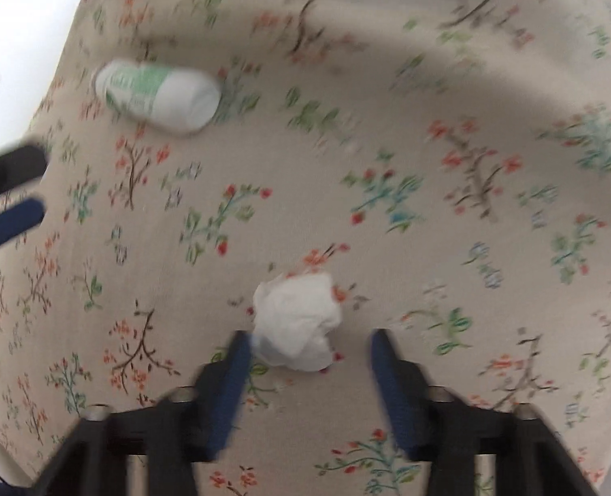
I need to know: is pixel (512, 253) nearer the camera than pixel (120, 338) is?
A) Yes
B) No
A) Yes
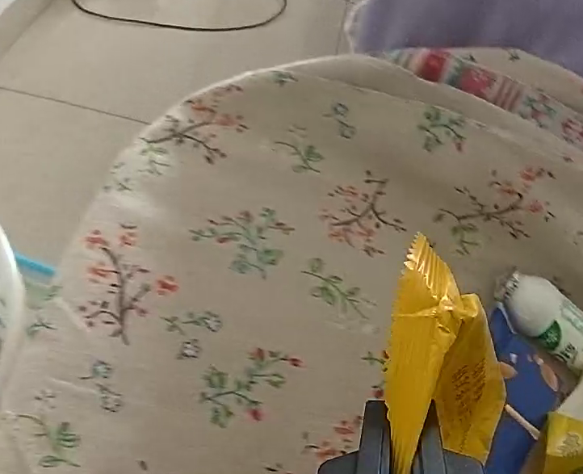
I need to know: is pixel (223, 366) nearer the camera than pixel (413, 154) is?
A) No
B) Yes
B) Yes
